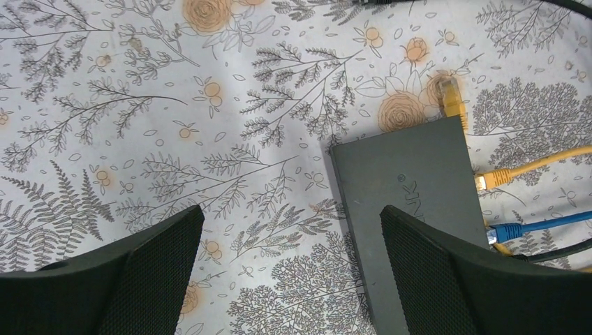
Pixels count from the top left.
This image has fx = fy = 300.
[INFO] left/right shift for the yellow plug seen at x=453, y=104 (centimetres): right: 13
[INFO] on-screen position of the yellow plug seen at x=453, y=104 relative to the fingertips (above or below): above
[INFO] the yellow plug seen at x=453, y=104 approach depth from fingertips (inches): 4
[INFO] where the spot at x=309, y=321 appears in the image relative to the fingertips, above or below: below
